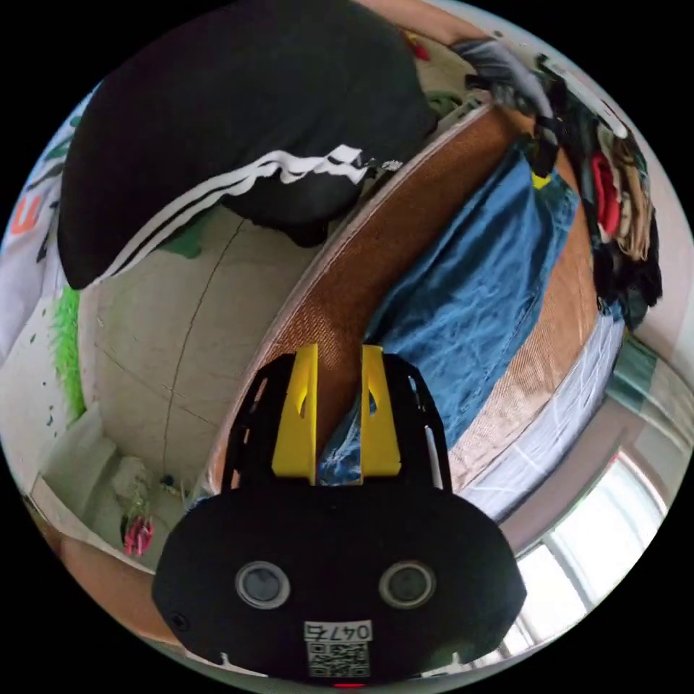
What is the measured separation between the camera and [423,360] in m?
0.27

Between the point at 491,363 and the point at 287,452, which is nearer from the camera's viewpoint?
the point at 287,452

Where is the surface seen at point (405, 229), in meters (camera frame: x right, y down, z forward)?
(0.065, -0.142, 0.206)

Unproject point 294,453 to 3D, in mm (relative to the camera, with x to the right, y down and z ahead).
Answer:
(-19, 35, 64)

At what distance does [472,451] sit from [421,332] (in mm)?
459

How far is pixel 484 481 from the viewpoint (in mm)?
616

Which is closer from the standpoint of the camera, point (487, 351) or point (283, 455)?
point (283, 455)

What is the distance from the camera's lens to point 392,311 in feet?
0.77

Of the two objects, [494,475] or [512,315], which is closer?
[512,315]

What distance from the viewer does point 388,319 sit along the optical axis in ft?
0.78

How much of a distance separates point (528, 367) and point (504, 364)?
0.17m

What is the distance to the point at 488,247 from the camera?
0.689 feet

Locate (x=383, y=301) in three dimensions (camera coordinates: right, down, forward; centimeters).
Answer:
(4.0, -5.9, 22.9)

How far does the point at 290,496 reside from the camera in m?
0.05

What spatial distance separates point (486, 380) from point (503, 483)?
93.6 centimetres

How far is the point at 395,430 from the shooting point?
0.237 ft

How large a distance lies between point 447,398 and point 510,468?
812mm

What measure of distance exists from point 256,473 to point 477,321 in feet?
0.98

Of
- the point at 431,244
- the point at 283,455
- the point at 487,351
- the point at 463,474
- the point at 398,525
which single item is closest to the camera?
the point at 398,525

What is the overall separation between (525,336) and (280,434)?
1.351ft

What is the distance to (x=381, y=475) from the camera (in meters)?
0.06

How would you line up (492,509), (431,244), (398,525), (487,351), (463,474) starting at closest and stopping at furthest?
(398,525) → (431,244) → (487,351) → (463,474) → (492,509)

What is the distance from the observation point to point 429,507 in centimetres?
4.4
